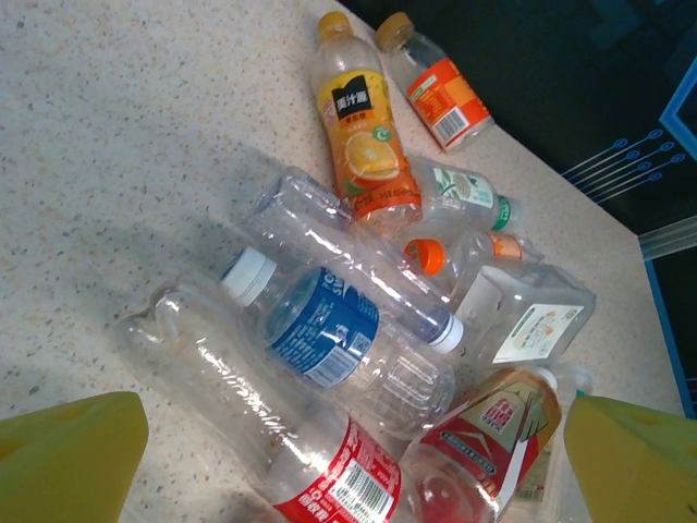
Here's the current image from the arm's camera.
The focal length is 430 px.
Depth to the spot at pixel (x=635, y=280), please.
701 mm

Judging by depth only, is the orange juice bottle at (x=365, y=136) nearer to the viewer than the spot at pixel (x=63, y=182)? (yes/no)
no

Find the depth of the spot at pixel (x=683, y=398).
662 mm

Distance between the orange juice bottle at (x=365, y=136) and the orange-labelled bottle at (x=441, y=93) please
158 mm

Is the spot at pixel (x=366, y=186) nearer the camera than the blue-labelled bottle at (x=325, y=327) is? (yes/no)
no

Give the depth of the spot at pixel (x=95, y=351) relative to the camera.
219 mm

